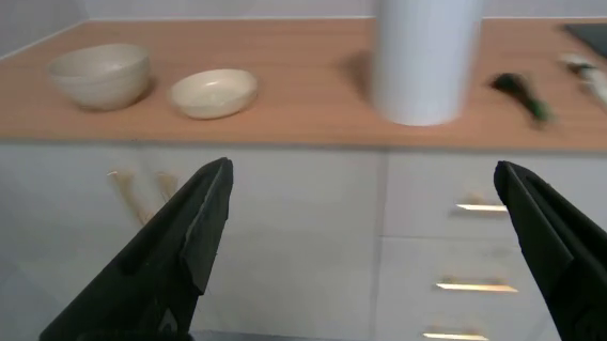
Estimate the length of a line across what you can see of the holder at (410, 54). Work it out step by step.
Real span ≈ 13.1 cm
Opposite edges: (373, 52), (472, 58)
Span in the image = √((472 − 373)² + (58 − 52)²) = 99 px
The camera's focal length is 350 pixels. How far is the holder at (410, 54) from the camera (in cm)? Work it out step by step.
Depth = focal length × real span / span in the image = 350 × 13.1 / 99 = 46.3 cm
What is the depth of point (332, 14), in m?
0.945
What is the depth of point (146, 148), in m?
0.555
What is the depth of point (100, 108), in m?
0.548
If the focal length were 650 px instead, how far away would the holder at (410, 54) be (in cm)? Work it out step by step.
Depth = focal length × real span / span in the image = 650 × 13.1 / 99 = 86.0 cm
